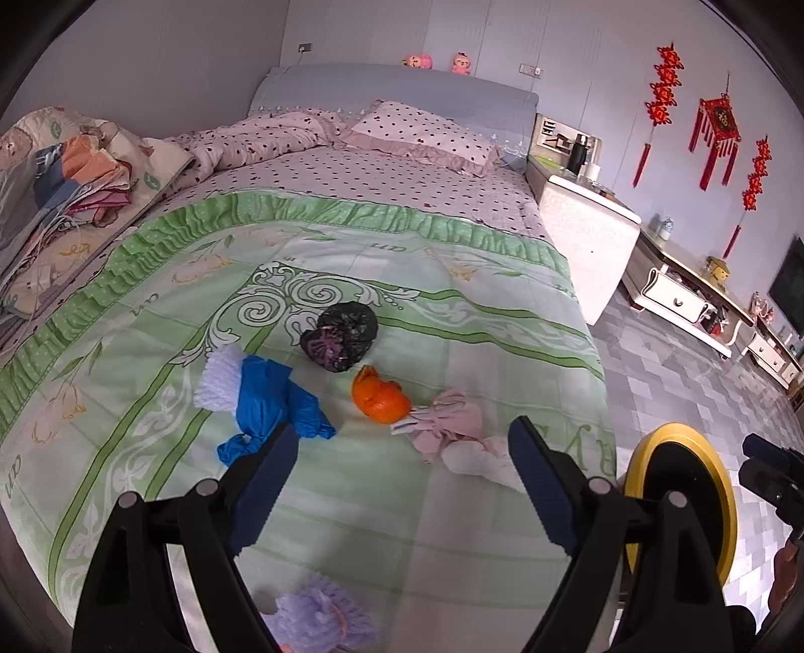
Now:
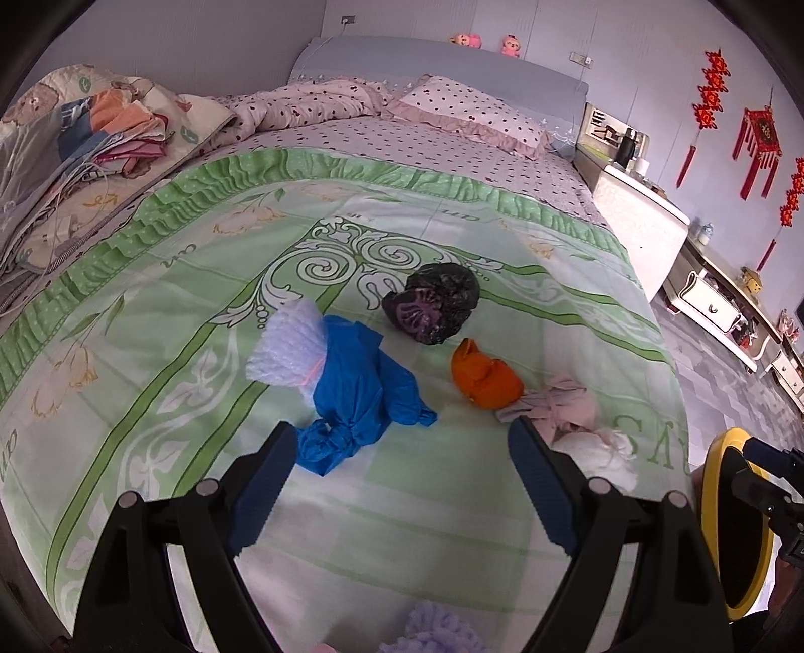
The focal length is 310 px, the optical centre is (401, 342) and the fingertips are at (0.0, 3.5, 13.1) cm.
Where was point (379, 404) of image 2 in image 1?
[285, 422]
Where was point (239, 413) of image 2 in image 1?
[192, 433]
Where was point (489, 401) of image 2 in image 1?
[380, 416]
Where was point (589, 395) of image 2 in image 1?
[473, 407]
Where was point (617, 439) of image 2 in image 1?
[502, 446]
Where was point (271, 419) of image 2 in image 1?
[214, 436]
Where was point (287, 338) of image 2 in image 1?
[218, 375]
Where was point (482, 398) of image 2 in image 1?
[374, 414]
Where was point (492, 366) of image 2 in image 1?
[378, 388]
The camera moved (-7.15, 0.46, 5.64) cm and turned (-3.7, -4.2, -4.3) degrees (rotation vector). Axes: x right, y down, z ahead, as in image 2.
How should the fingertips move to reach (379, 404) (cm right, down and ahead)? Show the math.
Same point in image 1: (285, 422)
Lens distortion: too large to triangulate
Depth by eye ≈ 19.4 cm
Right of the camera = (x − centre x) × depth / focal length = (379 − 401) × 19.4 / 310 = -1.4 cm
Down from the camera = (y − centre y) × depth / focal length = (404 − 342) × 19.4 / 310 = 3.9 cm
From the fingertips = (right, down, depth) − fingertips = (-1.4, 3.9, 19.4) − (0.0, 3.5, 13.1) = (-1.4, 0.4, 6.3) cm
Between the fingers? no
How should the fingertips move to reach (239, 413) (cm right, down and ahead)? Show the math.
Same point in image 1: (192, 433)
Lens distortion: too large to triangulate
Depth by eye ≈ 20.6 cm
Right of the camera ≈ -12.2 cm
Down from the camera ≈ 5.4 cm
From the fingertips = (right, down, depth) − fingertips = (-12.2, 5.4, 20.6) − (0.0, 3.5, 13.1) = (-12.2, 1.9, 7.5) cm
Between the fingers? no
